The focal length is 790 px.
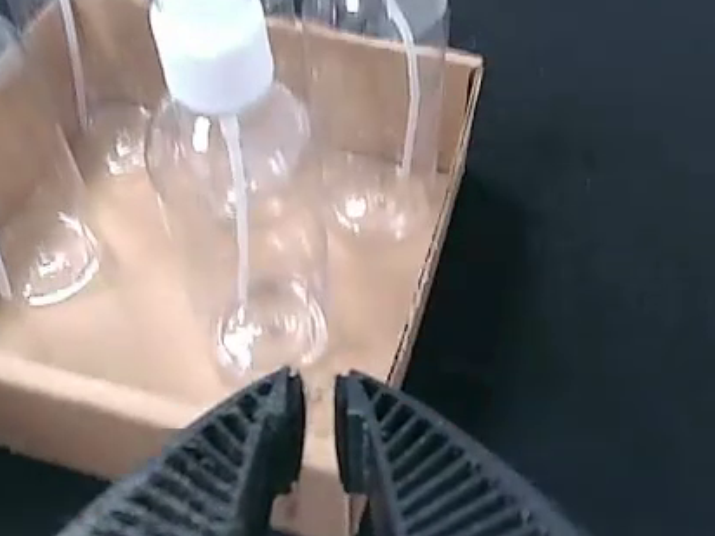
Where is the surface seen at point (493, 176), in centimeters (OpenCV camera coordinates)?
(4.8, -3.2, 27.5)

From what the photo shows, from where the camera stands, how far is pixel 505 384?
23.1cm

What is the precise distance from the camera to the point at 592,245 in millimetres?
256

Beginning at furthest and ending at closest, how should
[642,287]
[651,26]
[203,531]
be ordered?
[651,26] > [642,287] > [203,531]

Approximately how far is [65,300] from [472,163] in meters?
0.148

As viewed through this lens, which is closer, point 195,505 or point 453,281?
point 195,505

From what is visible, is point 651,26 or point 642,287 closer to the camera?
point 642,287

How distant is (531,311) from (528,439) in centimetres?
4.2

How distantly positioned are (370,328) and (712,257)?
0.368 ft

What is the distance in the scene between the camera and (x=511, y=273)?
9.90 inches

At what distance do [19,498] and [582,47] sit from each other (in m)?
0.252

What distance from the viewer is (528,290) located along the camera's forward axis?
9.75 inches

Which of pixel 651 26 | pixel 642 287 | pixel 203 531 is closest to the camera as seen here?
pixel 203 531

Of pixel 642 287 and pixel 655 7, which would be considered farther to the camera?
pixel 655 7

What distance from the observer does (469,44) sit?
1.025 ft

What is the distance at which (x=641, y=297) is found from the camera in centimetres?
24.4

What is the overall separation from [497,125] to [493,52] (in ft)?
0.129

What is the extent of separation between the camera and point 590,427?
222mm

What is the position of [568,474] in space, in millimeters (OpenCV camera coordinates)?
(57, 56, 215)

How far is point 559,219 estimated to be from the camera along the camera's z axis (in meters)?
0.263

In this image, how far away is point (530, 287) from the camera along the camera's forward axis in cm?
24.8

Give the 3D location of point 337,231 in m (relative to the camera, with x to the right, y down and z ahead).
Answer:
(-0.007, -0.013, 0.279)

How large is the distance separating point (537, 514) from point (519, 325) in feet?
0.485
